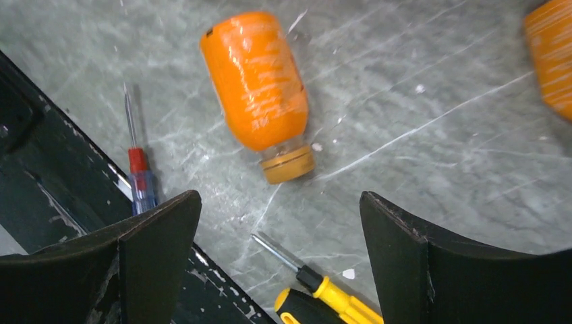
Current distance from fingertips to the yellow-handled screwdriver at (324, 297)? Give it in centimetres.
Distance from the claw tips to the yellow-handled screwdriver at (324, 297) is estimated at 11.6 centimeters.
